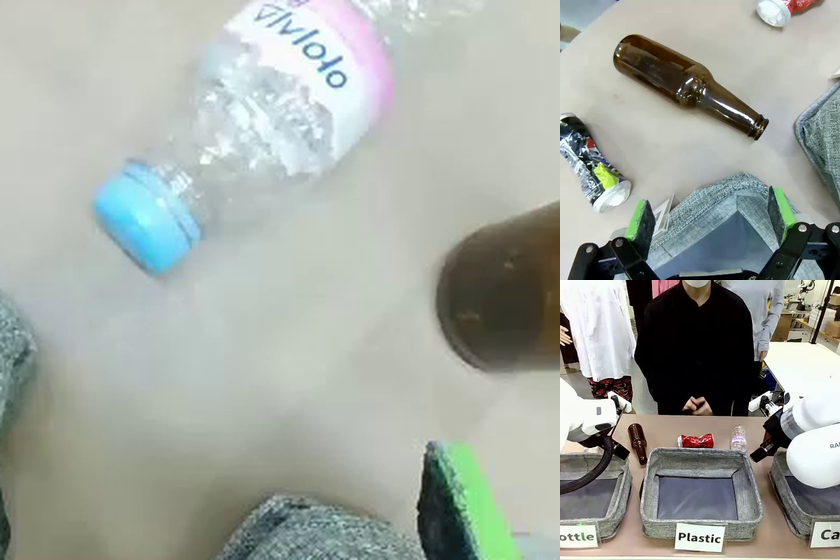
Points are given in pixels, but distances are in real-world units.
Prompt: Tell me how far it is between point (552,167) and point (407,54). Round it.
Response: ~7 centimetres

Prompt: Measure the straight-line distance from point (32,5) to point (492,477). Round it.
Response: ~24 centimetres

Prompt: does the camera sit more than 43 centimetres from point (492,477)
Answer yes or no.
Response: no

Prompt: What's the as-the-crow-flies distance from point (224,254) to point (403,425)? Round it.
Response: ~9 centimetres

